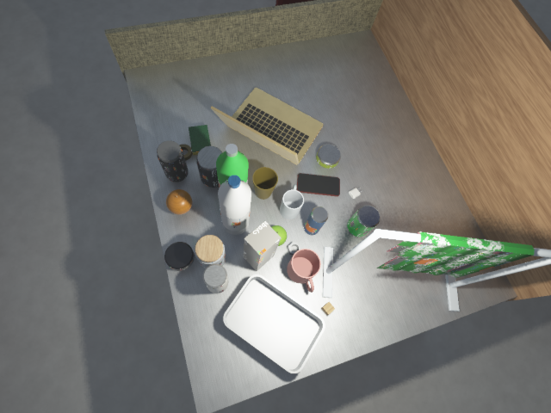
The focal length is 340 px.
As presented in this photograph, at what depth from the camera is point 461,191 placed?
4.018 ft

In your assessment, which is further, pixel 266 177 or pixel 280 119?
pixel 280 119

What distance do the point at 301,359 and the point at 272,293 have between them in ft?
0.661

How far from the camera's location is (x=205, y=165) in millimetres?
1020

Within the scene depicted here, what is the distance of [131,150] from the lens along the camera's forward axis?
1870 mm

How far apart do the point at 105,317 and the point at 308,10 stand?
1.581 meters

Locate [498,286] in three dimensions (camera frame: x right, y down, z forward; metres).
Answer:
(0.737, 0.264, 1.110)

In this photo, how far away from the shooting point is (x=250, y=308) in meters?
1.003

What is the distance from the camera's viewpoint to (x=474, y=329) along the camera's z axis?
1.693 meters

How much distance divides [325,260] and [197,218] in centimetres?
43.3

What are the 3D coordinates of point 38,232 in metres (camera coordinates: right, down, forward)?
(-1.170, 0.130, 1.655)

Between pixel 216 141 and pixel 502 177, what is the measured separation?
37.16 inches

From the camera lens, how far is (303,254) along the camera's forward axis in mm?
1038

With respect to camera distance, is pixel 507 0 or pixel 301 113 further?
pixel 301 113

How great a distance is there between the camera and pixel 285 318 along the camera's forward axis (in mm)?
1003

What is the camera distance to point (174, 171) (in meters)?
1.059
